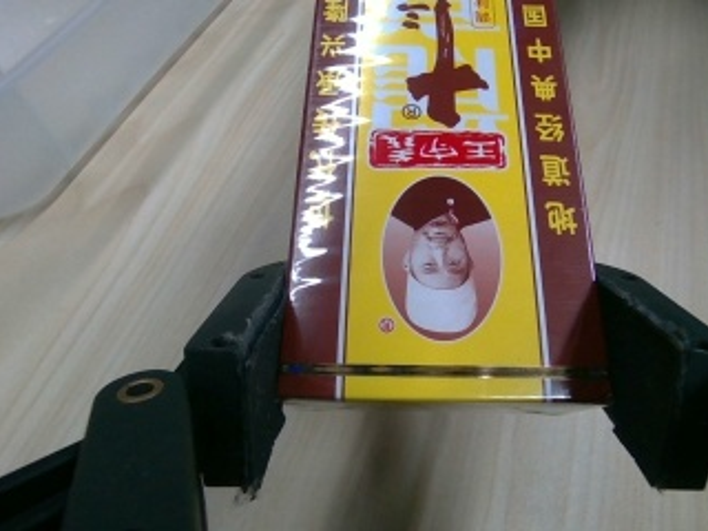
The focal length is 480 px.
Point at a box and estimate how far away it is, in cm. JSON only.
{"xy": [443, 304], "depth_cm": 7.8}
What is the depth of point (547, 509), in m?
0.142
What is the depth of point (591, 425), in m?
0.156
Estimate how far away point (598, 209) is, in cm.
20.6
